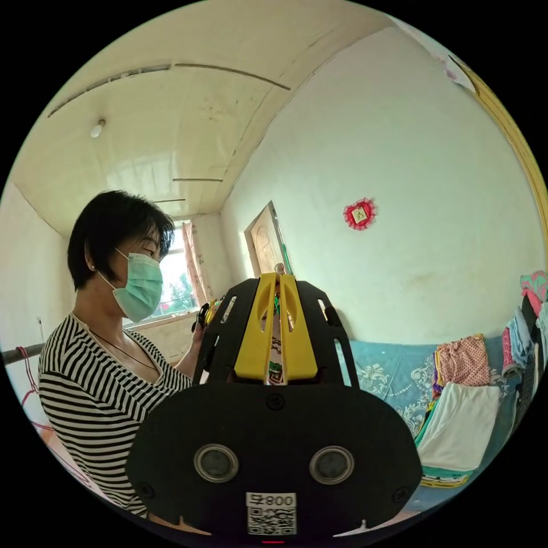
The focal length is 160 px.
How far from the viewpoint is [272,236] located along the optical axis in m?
2.402

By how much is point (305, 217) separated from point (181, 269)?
3.474 metres

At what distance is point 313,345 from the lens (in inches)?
2.74

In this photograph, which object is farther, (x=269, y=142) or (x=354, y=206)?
(x=269, y=142)

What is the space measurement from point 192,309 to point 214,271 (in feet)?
3.740

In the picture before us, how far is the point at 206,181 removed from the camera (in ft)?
9.167

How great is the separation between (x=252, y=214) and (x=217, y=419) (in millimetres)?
3087

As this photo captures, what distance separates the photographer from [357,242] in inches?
52.99

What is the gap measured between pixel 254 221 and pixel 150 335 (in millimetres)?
3486

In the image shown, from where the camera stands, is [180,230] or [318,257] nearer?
[318,257]

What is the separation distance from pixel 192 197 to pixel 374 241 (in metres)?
3.756

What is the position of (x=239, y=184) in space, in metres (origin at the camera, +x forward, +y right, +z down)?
(3.049, -0.731, -2.052)

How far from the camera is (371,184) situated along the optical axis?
1076 millimetres

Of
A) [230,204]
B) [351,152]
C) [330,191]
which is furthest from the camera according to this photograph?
[230,204]

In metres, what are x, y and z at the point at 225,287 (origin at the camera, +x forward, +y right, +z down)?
(4.084, -1.251, 0.186)

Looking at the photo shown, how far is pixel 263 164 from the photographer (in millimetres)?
2226

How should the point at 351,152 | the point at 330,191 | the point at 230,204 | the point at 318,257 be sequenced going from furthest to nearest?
1. the point at 230,204
2. the point at 318,257
3. the point at 330,191
4. the point at 351,152

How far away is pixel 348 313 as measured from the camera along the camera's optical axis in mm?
1570

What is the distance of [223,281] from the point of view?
4106 millimetres

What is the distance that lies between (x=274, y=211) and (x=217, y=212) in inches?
114.06

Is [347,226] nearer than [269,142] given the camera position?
Yes

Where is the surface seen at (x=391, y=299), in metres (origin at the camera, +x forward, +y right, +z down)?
(1.159, 1.018, 0.170)

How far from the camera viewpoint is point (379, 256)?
1191mm
